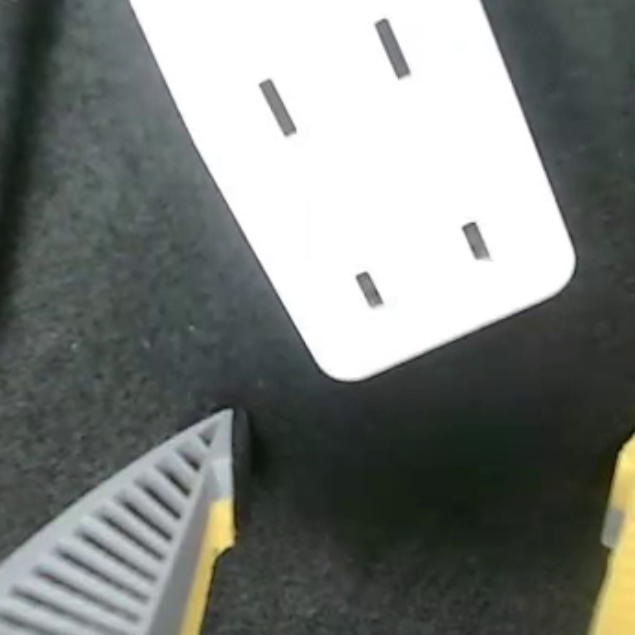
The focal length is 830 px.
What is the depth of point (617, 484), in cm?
11.1
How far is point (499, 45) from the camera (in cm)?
9.7
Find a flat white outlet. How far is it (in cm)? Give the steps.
Pixel: (352, 153)
Endpoints: (202, 159), (491, 29)
Span in pixels = √((491 − 202)² + (159 − 29)²) = 317 px
True span ≈ 3.0 cm
Distance from the camera = focal length × true span ÷ span in pixels = 830 × 3.0 ÷ 317 = 7.9 cm
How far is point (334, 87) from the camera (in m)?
0.079
